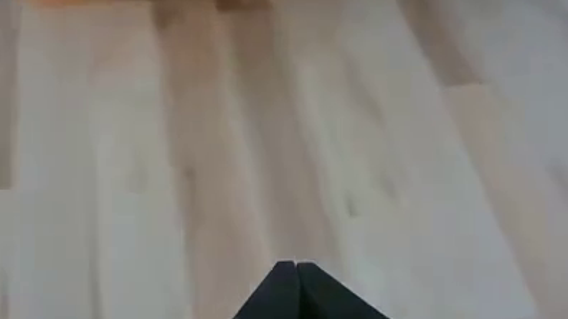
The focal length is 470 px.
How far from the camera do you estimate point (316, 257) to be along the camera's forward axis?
0.802 feet

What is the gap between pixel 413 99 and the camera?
30.8 centimetres

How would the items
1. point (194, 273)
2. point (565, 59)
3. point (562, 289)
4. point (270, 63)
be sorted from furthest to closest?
point (565, 59), point (270, 63), point (562, 289), point (194, 273)

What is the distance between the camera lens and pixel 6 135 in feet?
0.849

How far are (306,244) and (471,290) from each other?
0.090 m

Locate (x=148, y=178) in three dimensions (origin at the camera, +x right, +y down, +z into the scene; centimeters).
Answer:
(-7.6, 1.1, 25.6)

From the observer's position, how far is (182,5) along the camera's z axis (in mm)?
328

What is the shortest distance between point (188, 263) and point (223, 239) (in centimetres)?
2.2

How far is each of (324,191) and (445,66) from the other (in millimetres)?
132

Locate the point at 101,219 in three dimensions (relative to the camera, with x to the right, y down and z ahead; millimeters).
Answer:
(-98, 32, 240)

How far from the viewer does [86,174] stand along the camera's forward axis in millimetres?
252

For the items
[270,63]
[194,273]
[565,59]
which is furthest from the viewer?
[565,59]

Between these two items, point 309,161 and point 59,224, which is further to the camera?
point 309,161

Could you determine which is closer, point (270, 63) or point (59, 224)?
point (59, 224)

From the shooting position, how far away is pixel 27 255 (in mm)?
225

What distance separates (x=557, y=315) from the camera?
245 millimetres

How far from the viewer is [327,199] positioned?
0.263 metres

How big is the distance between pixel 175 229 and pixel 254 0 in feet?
0.592

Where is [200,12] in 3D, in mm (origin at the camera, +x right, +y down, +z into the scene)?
(-58, -101, 326)

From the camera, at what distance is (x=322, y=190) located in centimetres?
26.6

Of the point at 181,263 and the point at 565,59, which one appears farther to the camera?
the point at 565,59

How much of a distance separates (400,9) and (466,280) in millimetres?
200

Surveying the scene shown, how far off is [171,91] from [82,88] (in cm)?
5.4
